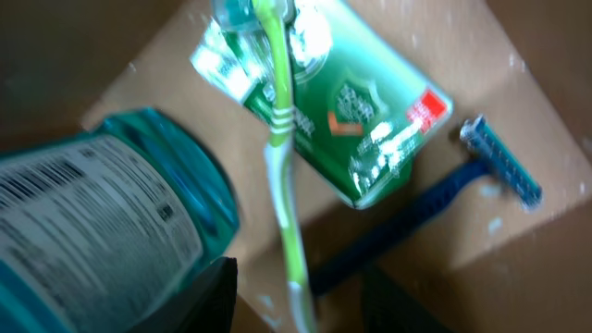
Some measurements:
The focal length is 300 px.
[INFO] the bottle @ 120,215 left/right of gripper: left
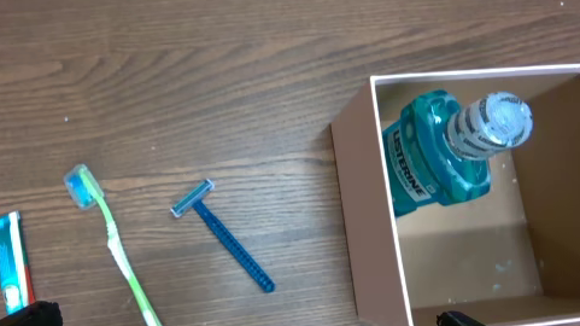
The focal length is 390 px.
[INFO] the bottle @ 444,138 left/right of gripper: right
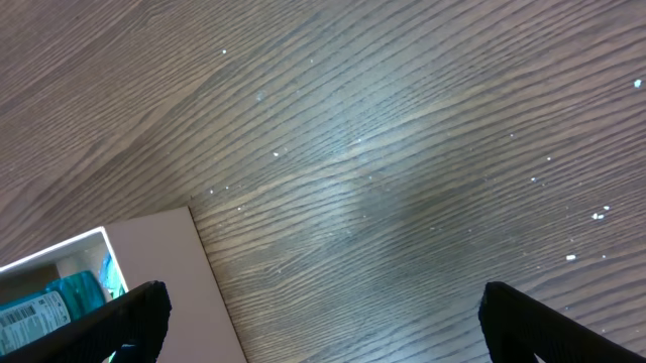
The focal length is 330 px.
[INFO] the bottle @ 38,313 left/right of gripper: left
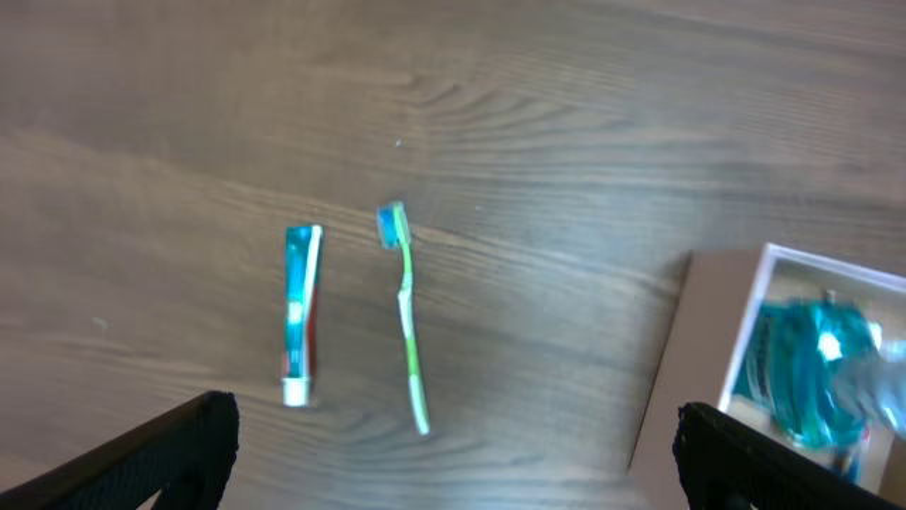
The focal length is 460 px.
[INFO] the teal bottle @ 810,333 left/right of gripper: right
